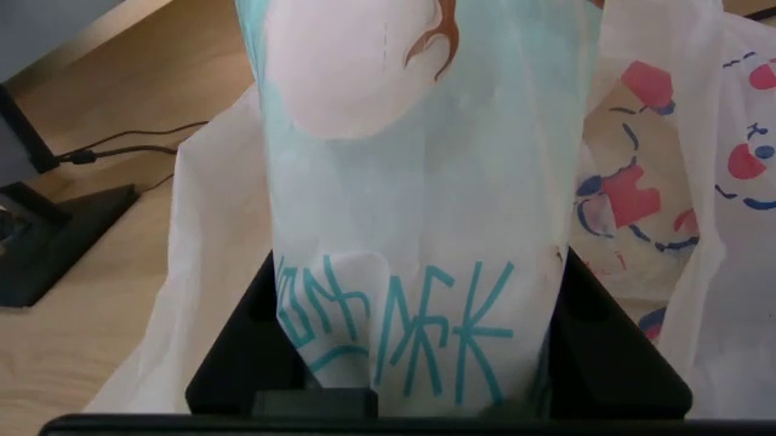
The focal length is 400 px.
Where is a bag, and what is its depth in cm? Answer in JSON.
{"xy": [424, 91], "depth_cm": 6.2}
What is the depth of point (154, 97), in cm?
55.2
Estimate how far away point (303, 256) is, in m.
0.069
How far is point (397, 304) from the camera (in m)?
0.067
